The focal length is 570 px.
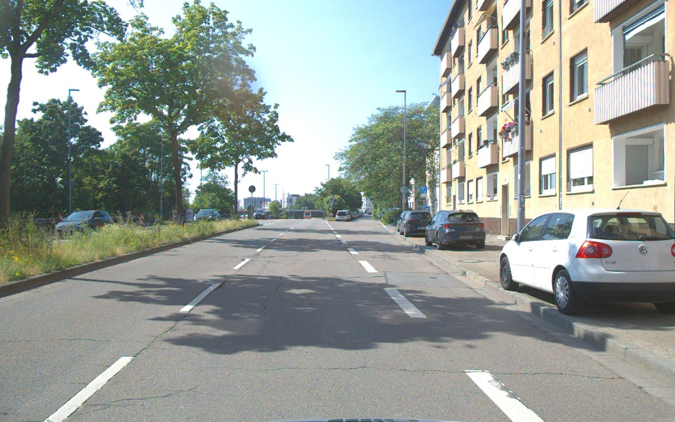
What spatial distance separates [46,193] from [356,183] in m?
31.8

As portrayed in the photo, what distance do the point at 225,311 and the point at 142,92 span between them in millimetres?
20467

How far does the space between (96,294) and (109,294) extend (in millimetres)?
213

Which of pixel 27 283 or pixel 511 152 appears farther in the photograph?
pixel 511 152

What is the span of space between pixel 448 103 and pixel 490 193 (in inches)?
562

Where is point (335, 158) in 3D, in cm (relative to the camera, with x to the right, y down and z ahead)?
(-89, -534, 6509)

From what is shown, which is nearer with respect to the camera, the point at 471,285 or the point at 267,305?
the point at 267,305

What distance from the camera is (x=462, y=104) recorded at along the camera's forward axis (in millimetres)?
40814

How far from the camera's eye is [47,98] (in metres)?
46.2

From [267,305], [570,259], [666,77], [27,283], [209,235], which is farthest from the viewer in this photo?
[209,235]

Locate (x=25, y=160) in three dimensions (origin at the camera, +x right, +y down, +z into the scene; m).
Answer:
(-21.59, -3.05, 38.60)

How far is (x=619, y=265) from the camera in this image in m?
7.74

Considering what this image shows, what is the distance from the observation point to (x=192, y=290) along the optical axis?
1043 centimetres

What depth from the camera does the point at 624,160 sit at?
15834mm

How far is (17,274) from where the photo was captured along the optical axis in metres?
10.2

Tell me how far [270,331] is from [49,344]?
96.4 inches

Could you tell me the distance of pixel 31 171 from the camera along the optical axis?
4143 cm

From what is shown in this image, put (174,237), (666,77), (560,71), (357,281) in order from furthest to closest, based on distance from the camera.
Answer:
(174,237)
(560,71)
(666,77)
(357,281)

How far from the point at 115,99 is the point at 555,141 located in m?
21.3

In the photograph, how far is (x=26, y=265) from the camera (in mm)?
10979

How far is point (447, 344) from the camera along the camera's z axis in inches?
263

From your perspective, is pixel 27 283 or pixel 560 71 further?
pixel 560 71

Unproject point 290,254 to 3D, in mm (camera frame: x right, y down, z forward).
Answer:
(-1733, 1492, 18832)
